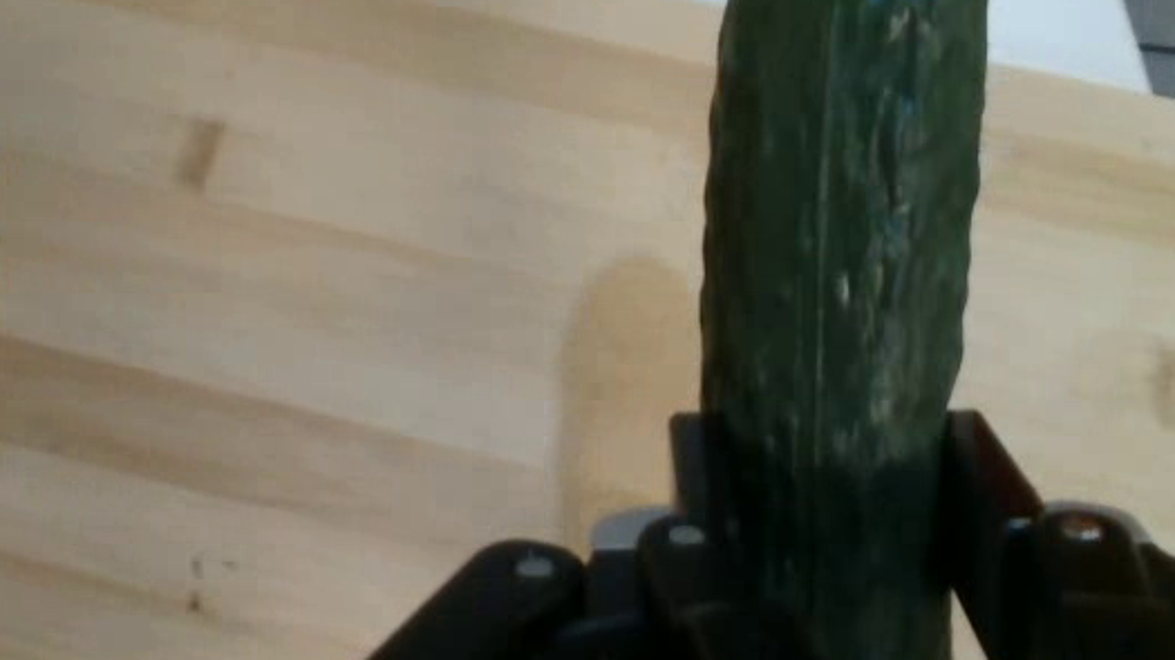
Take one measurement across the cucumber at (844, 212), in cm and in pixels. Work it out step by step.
Actual size: about 3.2 cm
Edges: (707, 205), (970, 220)
Size in pixels = sqrt((970 - 707)^2 + (220 - 205)^2) = 263 px
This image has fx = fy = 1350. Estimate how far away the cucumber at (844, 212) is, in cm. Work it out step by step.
Depth = focal length * actual size / size in pixels = 1350 * 3.2 / 263 = 16.4 cm
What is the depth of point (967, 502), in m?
0.158
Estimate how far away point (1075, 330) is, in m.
0.348
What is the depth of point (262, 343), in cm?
34.3
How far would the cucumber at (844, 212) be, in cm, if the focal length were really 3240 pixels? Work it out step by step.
Depth = focal length * actual size / size in pixels = 3240 * 3.2 / 263 = 39.4 cm
